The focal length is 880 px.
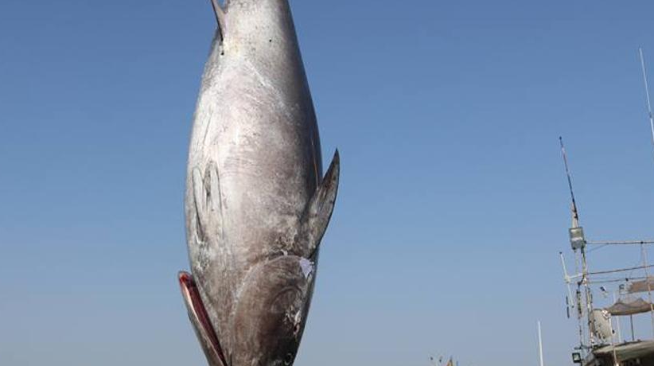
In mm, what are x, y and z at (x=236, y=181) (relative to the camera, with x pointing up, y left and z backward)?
(7, 321, -3094)

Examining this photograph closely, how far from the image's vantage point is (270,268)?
301cm

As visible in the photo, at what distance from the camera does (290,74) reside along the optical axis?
141 inches

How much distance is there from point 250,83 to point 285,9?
64 cm

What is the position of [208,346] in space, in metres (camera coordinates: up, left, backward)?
(-0.57, 0.41, -3.04)

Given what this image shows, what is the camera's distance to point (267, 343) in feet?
9.82

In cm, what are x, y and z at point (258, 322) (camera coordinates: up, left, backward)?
(-48, 23, -298)

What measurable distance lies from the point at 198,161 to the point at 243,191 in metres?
0.24

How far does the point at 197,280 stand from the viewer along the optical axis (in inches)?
121

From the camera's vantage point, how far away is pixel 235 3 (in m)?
3.78

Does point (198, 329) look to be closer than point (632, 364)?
Yes

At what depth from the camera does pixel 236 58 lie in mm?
3504

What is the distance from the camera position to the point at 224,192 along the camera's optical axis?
10.1 feet

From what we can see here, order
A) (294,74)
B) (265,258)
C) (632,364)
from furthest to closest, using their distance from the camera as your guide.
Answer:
(632,364)
(294,74)
(265,258)

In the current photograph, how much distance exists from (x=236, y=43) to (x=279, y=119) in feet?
1.46

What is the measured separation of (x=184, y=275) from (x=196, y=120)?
62 centimetres

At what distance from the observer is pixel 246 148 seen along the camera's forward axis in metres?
3.19

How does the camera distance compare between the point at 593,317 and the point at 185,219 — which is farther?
the point at 593,317

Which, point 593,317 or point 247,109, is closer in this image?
point 247,109

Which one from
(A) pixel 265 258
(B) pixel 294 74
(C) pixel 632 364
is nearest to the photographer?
(A) pixel 265 258

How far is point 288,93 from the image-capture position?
348cm

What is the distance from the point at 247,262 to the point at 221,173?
1.13 feet

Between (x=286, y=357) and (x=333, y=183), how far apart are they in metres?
0.65
